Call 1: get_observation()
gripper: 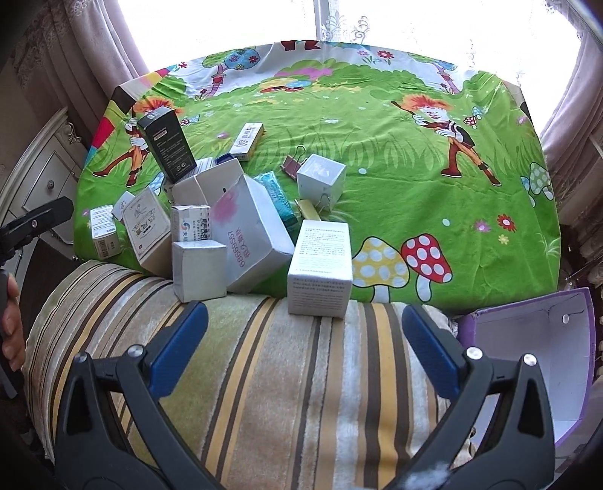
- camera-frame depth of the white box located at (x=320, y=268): 15.0 cm
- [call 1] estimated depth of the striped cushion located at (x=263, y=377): 11.0 cm
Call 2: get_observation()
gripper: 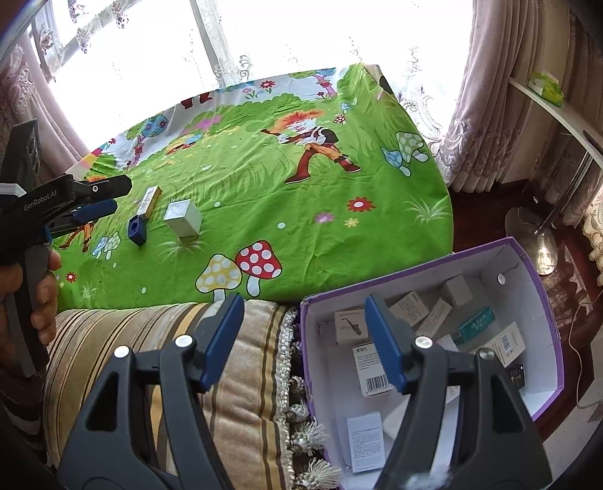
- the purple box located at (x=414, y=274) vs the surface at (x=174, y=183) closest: the purple box located at (x=414, y=274)
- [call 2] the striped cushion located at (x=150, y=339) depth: 16.1 cm
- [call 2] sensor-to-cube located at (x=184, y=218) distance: 28.2 cm
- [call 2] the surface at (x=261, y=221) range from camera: 30.7 cm
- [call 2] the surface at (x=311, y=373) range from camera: 19.2 cm
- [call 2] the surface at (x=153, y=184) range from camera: 42.8 cm
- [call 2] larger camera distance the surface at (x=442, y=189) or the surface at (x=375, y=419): the surface at (x=442, y=189)
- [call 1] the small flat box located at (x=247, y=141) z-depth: 30.5 cm
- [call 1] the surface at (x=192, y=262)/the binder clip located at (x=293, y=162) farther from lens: the binder clip located at (x=293, y=162)
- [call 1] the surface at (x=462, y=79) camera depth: 36.3 cm
